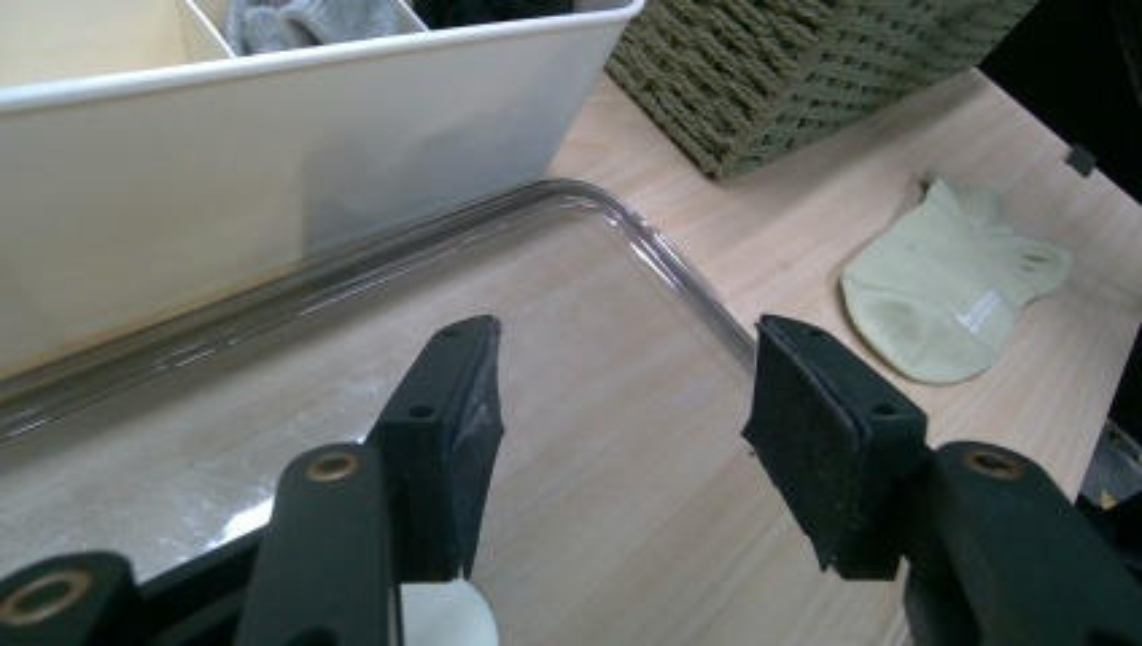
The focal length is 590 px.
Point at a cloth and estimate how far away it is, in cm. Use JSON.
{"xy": [941, 278], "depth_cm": 29.4}
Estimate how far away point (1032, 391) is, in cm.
27.5
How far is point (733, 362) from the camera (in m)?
0.215
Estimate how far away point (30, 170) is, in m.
0.096
